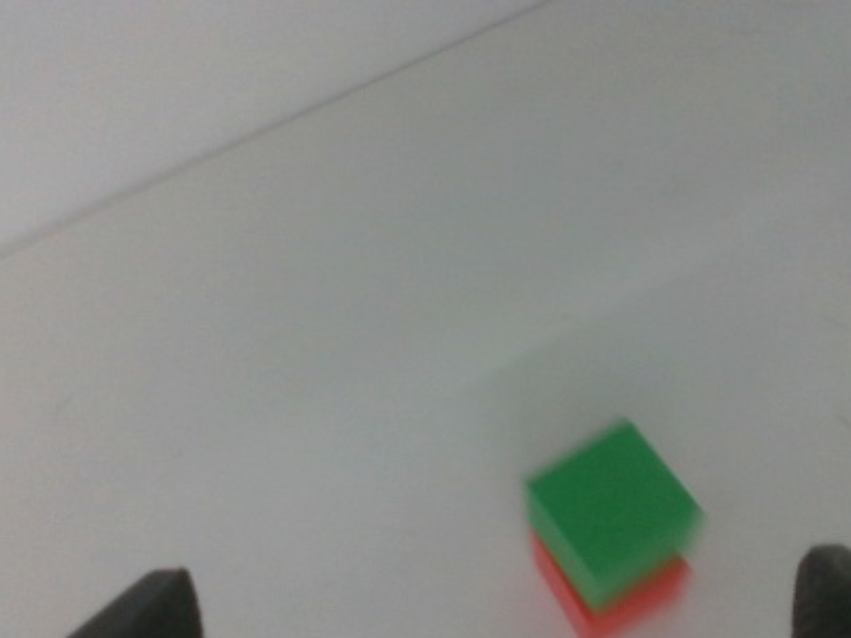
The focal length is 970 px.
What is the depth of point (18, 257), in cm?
58.9
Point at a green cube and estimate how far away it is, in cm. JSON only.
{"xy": [612, 506], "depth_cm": 37.1}
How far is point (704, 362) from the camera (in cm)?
52.9
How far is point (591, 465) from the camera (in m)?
0.378
